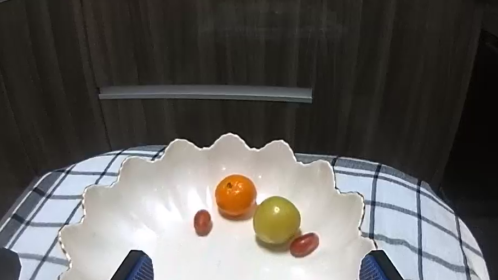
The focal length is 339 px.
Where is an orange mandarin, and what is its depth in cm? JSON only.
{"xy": [235, 195], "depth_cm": 36.4}
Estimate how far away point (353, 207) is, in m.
0.312
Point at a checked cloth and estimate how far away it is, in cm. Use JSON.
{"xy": [416, 222], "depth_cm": 36.5}
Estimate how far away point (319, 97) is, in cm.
82.4
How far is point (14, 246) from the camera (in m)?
0.327
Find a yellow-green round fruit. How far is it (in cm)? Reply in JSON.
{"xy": [277, 220], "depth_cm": 32.7}
